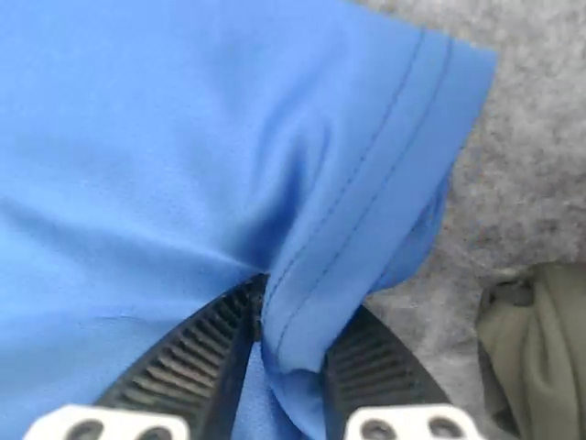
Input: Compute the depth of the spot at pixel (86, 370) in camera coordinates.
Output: Approximately 13.3 cm
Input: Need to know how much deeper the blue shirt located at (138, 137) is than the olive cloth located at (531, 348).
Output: Approximately 2.1 cm
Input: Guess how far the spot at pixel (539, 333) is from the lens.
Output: Approximately 9.4 cm
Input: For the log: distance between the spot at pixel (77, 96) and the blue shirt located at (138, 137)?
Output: Approximately 1.9 cm
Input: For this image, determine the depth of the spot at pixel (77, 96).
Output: Approximately 11.2 cm
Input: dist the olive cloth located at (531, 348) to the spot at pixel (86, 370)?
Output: Approximately 12.8 cm
